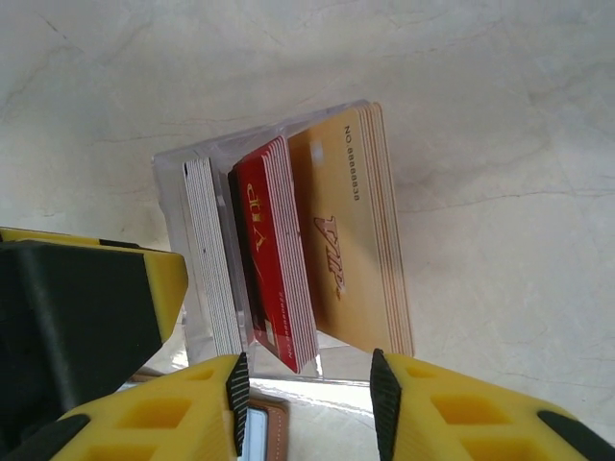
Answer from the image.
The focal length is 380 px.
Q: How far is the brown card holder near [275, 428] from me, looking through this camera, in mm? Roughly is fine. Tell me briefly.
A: The camera is 217 millimeters from the brown card holder near [275, 428].
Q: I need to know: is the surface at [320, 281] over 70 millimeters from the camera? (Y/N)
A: Y
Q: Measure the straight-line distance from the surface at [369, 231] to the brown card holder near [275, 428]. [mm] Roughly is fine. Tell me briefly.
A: Straight line: 152 millimeters.
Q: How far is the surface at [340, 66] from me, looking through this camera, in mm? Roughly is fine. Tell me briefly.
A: 188 millimeters.
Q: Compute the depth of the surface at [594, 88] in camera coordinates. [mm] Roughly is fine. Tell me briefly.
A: Roughly 163 millimeters from the viewpoint.
